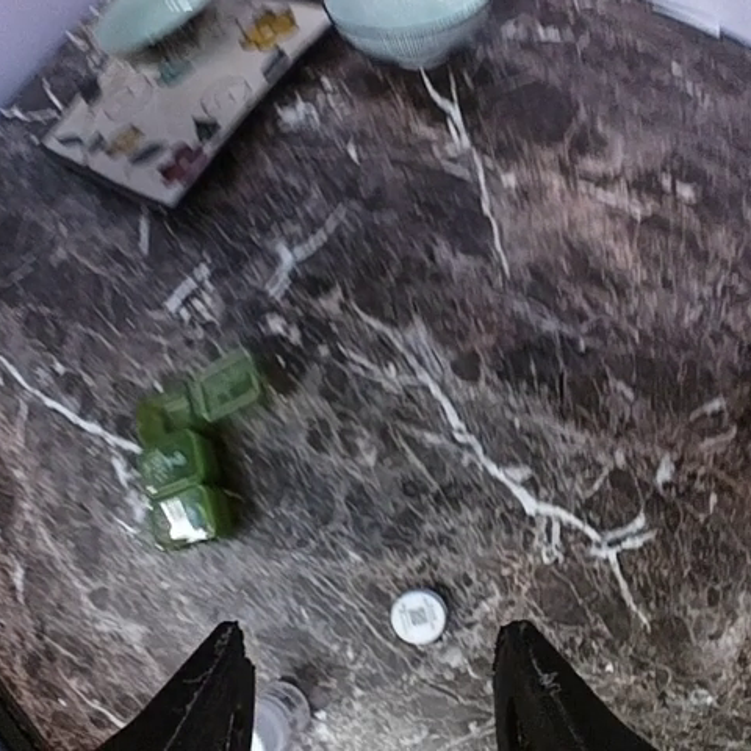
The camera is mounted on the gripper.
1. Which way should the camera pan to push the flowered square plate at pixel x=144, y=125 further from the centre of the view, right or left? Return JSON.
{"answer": "right"}
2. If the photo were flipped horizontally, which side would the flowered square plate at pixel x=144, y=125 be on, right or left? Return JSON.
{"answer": "right"}
